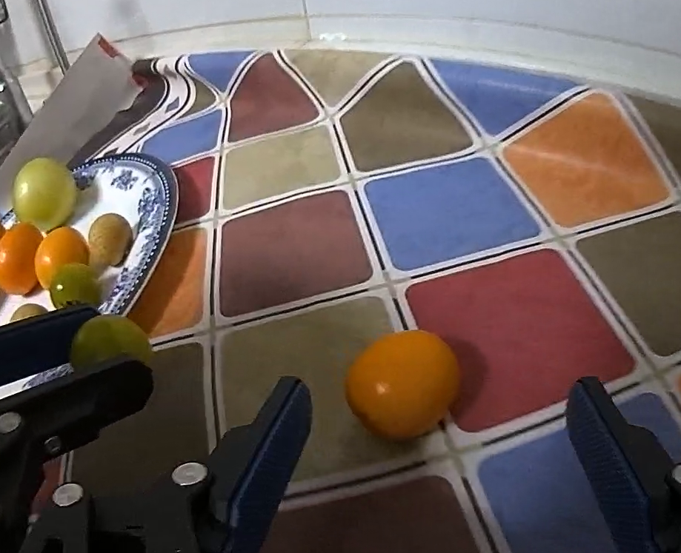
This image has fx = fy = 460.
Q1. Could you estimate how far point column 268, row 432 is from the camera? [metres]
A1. 0.10 m.

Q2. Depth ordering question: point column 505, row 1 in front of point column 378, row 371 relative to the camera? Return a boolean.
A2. False

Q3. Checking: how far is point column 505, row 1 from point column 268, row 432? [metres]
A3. 0.24 m.

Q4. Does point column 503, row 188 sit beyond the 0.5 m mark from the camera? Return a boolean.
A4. False

